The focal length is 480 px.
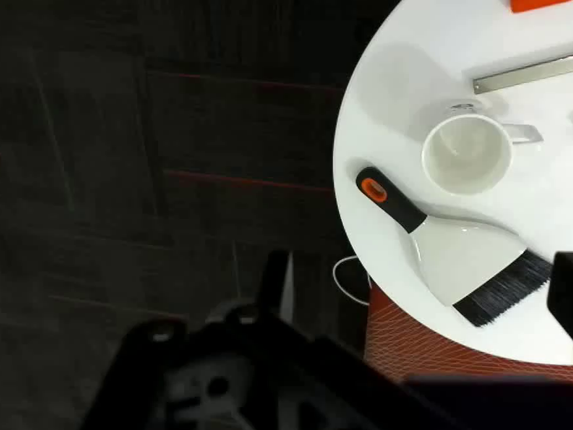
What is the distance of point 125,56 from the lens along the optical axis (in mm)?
1442

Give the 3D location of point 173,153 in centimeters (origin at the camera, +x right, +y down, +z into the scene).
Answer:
(-35.7, -19.5, 156.8)

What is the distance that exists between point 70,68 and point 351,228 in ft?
3.97

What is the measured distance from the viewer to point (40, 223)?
6.144ft

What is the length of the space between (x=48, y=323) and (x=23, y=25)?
126.6 centimetres

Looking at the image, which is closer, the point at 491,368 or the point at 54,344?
the point at 491,368

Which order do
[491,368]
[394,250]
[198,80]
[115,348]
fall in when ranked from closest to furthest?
[394,250]
[491,368]
[198,80]
[115,348]

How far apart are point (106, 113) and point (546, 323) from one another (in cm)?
137.7

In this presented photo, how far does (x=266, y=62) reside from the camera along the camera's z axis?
4.408ft

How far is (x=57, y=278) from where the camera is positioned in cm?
200.8

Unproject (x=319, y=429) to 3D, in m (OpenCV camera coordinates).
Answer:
(0.007, 0.046, 0.103)

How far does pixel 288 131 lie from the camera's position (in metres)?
1.43

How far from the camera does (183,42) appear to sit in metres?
1.38

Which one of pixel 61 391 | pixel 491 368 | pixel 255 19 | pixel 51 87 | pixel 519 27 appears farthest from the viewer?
pixel 61 391

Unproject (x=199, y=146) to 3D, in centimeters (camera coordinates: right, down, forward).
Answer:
(-26.9, -21.6, 153.1)

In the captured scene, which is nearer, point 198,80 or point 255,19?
point 255,19

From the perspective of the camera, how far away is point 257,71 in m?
1.36

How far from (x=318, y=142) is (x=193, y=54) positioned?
431 millimetres

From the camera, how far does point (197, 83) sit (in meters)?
1.43

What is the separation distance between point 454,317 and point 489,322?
5.2 cm

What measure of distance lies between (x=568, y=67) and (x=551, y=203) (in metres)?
0.17

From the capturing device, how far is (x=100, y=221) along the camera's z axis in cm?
179.3
